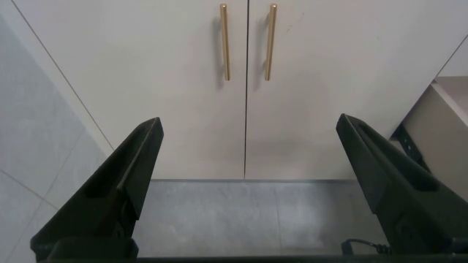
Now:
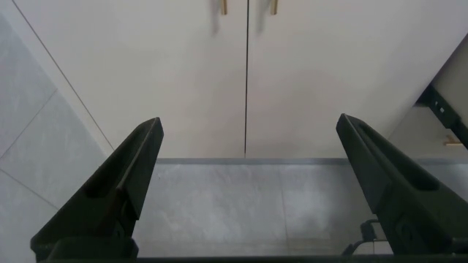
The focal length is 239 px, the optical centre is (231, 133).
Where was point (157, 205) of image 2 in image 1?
[167, 220]
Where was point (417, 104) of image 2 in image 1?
[392, 137]
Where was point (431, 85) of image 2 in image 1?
[403, 124]
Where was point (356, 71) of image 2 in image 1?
[338, 115]
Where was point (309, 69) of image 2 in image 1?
[298, 114]
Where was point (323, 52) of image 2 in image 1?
[309, 103]
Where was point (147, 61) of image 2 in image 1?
[163, 109]
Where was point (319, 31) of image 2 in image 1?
[305, 88]
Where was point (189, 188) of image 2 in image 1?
[195, 204]
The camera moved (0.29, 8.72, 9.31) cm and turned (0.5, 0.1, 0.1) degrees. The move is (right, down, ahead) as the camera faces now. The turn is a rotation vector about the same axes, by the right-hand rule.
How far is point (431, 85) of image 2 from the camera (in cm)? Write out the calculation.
In image 1: (403, 124)
Lens distortion: too large to triangulate
Depth by eye ≈ 52.1 cm
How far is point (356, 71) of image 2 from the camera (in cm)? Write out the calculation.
In image 1: (338, 115)
Lens distortion: small
Without the rotation = (338, 115) rotated by (-0.5, -0.1, -0.1) degrees = (337, 117)
Shift in y = 117 - 71 = 46 px
Pixels from centre = 117 - 133 = -16 px
Depth = (focal length × move down - pixels from centre × move ahead) / shift = (239 × 8.72 - (-16) × 9.31) / 46 = (2084.08 - (-148.96)) / 46 = 2233.04 / 46 = 48.5 cm
